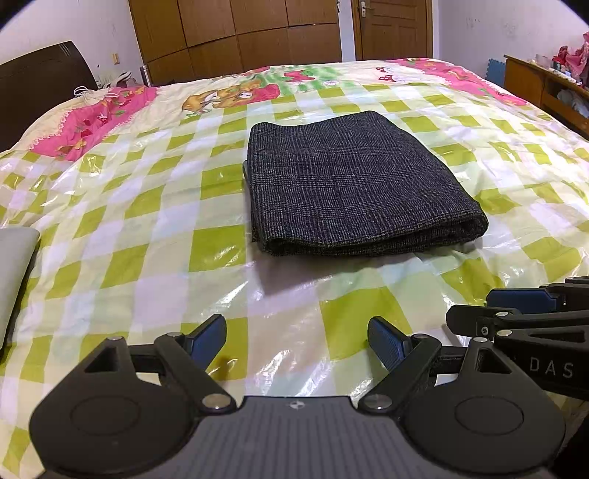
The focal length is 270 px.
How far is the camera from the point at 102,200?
0.366 metres

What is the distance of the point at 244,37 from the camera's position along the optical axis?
168.6 cm

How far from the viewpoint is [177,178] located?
0.355m

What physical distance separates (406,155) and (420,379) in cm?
27.6

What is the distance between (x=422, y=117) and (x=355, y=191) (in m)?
0.317

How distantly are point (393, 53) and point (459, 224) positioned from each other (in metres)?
3.005

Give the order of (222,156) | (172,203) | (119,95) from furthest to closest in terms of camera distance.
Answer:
(119,95) > (222,156) > (172,203)

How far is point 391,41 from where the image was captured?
2095 mm

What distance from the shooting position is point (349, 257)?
235mm

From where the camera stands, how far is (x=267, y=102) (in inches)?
22.31

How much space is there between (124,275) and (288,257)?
0.175 meters

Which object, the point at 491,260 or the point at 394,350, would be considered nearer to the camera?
the point at 394,350

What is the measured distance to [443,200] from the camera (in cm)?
21.9

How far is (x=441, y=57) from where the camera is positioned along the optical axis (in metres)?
2.131

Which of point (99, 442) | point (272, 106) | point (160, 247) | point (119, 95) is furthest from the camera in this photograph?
point (119, 95)

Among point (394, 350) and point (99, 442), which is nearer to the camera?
point (99, 442)

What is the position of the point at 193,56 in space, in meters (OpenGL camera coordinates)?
(-0.861, 1.647, -1.747)

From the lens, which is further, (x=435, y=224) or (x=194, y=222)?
(x=194, y=222)

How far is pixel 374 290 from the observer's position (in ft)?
0.670

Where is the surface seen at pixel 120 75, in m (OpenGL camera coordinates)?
(-1.118, 1.134, -1.204)

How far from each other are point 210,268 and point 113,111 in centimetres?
109.9

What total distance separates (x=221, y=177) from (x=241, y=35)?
7.070 feet

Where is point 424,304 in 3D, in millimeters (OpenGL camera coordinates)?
(93, -37, -182)
